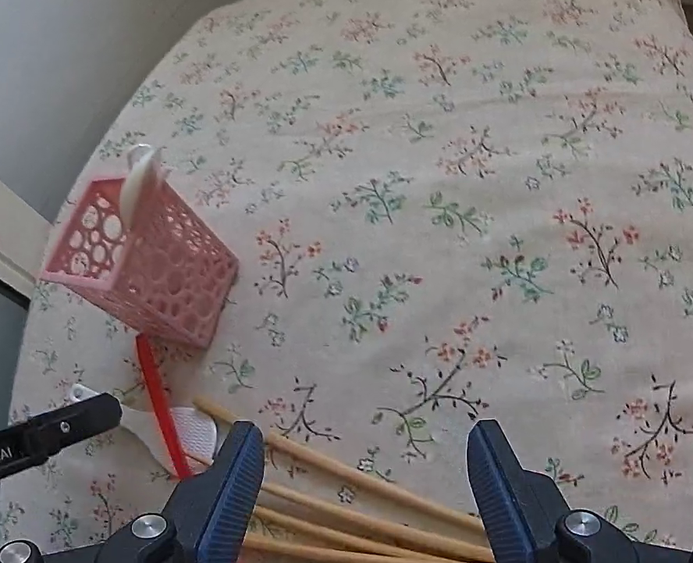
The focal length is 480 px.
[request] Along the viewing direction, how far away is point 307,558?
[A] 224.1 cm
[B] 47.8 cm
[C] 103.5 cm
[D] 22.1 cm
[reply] [D]
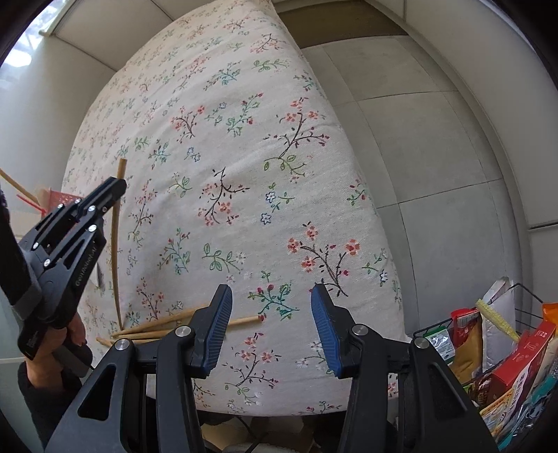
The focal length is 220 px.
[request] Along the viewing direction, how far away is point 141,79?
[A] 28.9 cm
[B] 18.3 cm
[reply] [A]
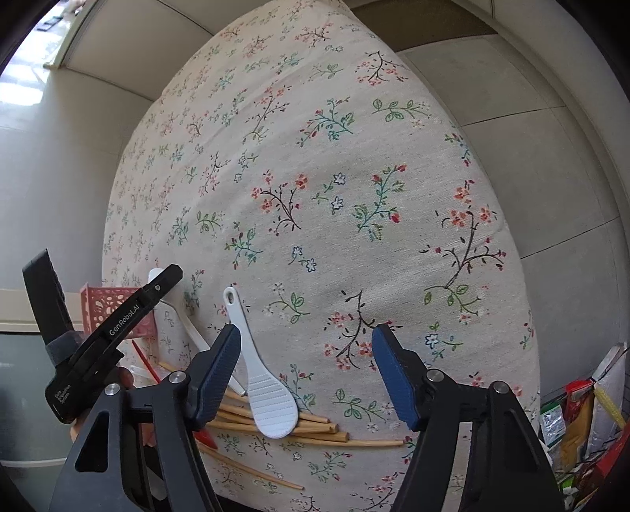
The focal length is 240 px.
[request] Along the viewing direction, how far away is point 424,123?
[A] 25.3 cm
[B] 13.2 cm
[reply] [B]
